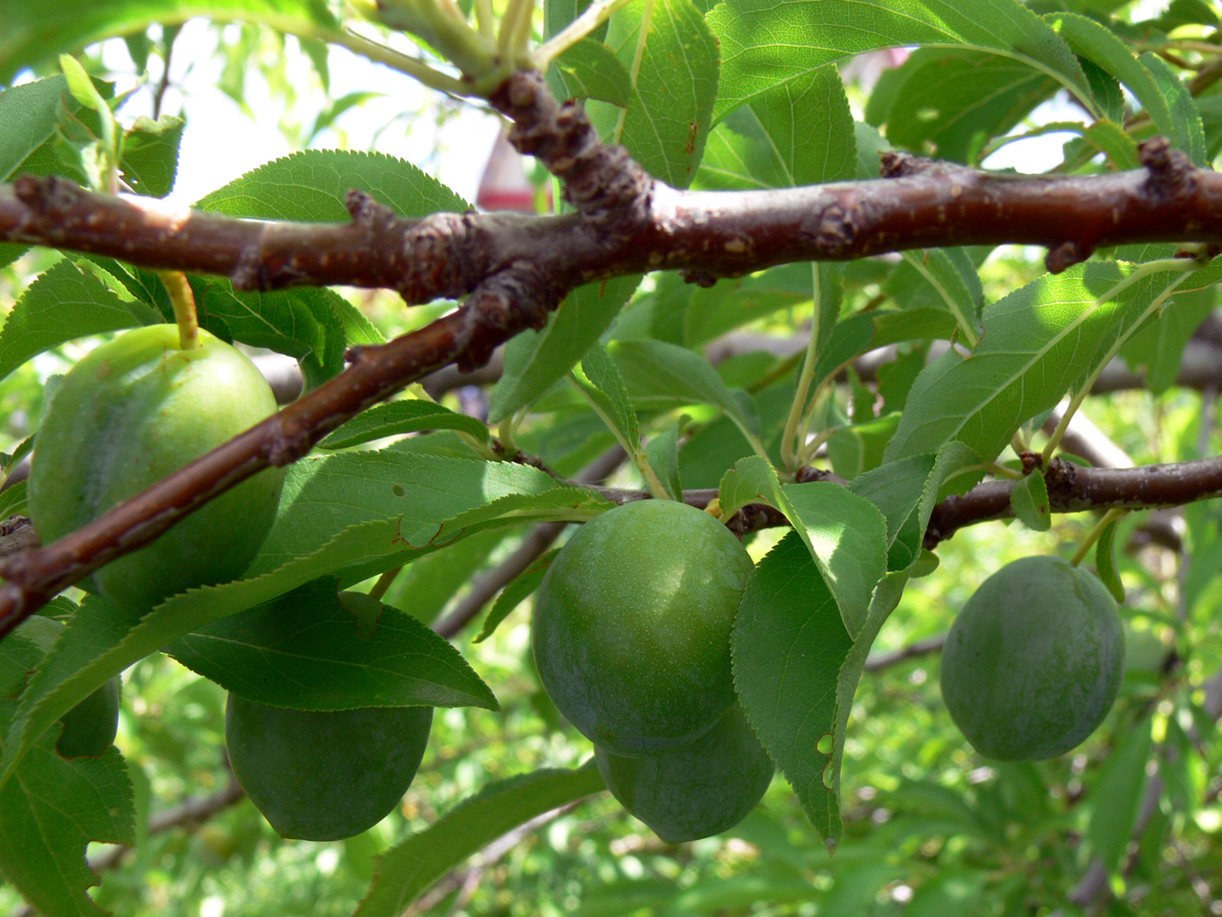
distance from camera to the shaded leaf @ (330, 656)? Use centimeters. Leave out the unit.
25
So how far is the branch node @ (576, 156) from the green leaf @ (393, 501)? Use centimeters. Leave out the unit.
7
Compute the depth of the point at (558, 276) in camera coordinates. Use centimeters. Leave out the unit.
21
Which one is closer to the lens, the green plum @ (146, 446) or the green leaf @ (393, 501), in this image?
green plum
